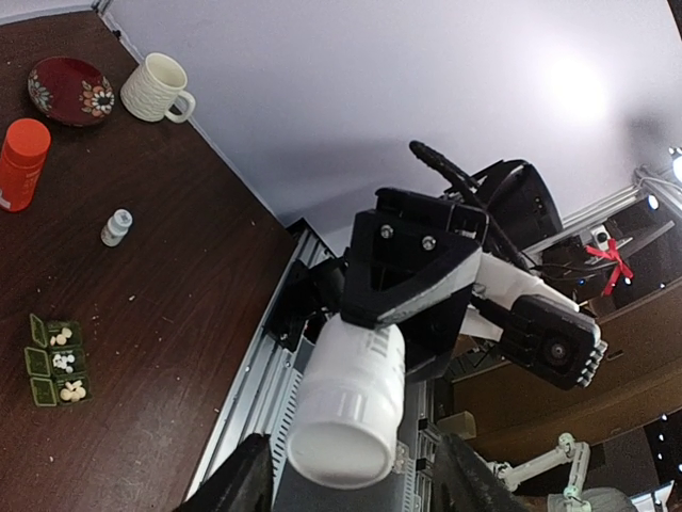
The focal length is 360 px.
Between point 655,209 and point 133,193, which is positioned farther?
point 655,209

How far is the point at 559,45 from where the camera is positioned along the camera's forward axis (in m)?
0.49

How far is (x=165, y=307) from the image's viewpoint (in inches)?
17.20

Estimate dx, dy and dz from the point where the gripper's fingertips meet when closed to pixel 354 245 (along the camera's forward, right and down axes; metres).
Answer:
(0.071, 0.001, -0.062)

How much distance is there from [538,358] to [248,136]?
699 millimetres

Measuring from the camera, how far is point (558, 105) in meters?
0.56

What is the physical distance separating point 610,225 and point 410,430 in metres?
0.66

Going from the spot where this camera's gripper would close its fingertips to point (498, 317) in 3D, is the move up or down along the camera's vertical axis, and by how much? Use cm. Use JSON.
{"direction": "up", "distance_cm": 2.6}

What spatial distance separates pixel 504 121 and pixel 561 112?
0.388ft

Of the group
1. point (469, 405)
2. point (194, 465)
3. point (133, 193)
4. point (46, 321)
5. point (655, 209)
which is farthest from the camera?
point (469, 405)

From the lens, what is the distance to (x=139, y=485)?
0.975 ft

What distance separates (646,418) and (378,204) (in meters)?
3.11

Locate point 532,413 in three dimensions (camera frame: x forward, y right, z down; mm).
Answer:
(2339, 1380, 1112)

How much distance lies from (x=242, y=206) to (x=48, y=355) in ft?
1.50

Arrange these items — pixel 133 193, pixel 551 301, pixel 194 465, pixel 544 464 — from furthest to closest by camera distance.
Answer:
pixel 544 464
pixel 133 193
pixel 194 465
pixel 551 301

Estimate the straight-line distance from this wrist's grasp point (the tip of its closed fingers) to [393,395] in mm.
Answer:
20

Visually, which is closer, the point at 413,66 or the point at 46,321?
the point at 46,321

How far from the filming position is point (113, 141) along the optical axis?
0.46 metres

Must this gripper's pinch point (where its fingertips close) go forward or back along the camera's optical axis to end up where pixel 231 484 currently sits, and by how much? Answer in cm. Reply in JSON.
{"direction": "back", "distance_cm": 2.8}

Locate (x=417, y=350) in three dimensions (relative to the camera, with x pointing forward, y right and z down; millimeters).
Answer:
(169, 32, 40)

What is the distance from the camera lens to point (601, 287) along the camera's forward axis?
543 mm

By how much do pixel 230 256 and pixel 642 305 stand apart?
9.619 feet

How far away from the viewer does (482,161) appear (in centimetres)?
65.3

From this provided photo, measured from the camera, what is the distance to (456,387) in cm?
299.8

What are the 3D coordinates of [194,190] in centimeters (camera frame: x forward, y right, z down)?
(57.2, -27.0, -13.2)

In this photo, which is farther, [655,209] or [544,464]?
[544,464]

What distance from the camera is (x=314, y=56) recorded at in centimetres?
58.7
